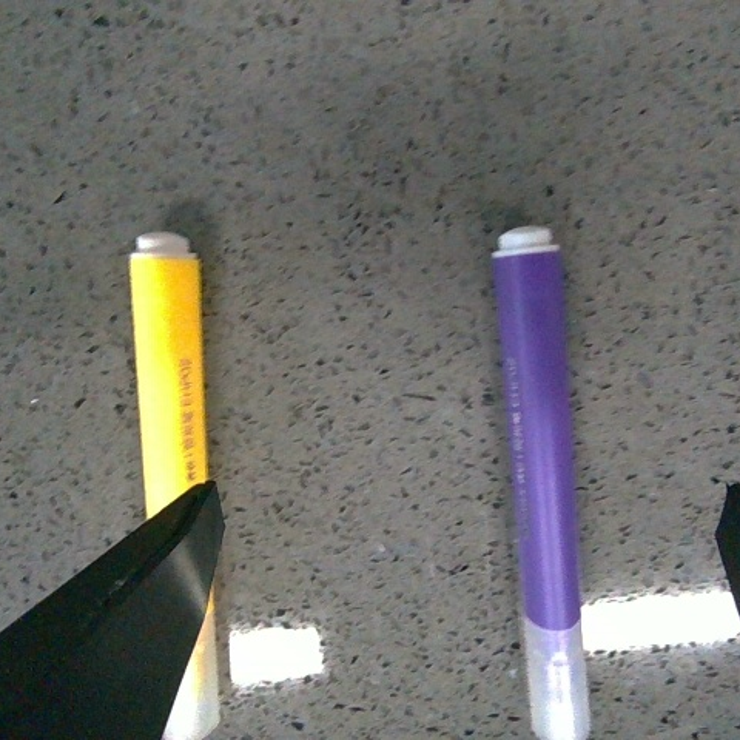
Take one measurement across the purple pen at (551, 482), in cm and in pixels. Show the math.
Physical size ≈ 1.4 cm
Edge pixels: (512, 486), (573, 481)
Size in pixels = √((573 − 512)² + (486 − 481)²) = 61 px
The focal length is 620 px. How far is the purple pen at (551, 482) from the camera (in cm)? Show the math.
Distance = focal length × physical size / size in pixels = 620 × 1.4 / 61 = 14.2 cm
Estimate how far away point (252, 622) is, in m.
0.164
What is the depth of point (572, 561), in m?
0.148
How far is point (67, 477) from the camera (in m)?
0.160
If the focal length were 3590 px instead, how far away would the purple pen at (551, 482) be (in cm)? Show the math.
Distance = focal length × physical size / size in pixels = 3590 × 1.4 / 61 = 82.4 cm
